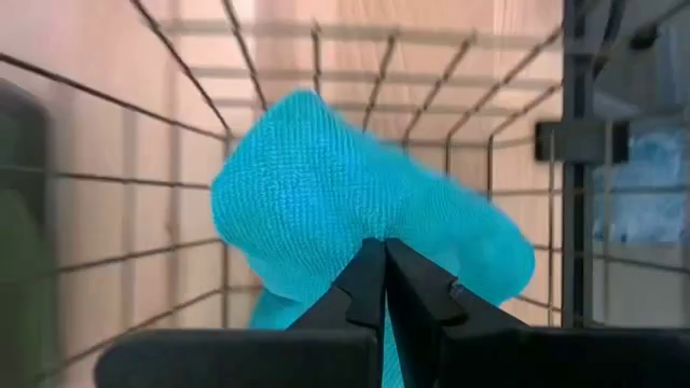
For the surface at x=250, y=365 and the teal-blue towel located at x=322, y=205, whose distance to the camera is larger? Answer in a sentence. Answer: Of the pair the surface at x=250, y=365 and the teal-blue towel located at x=322, y=205, the one farther out is the teal-blue towel located at x=322, y=205.
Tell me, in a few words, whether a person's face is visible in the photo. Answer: No, no face is visible.
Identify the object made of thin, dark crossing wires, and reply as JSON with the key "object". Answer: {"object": "wire basket"}
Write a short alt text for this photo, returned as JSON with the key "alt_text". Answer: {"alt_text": "A dark robot gripper over a turquoise cloth in a wire basket"}
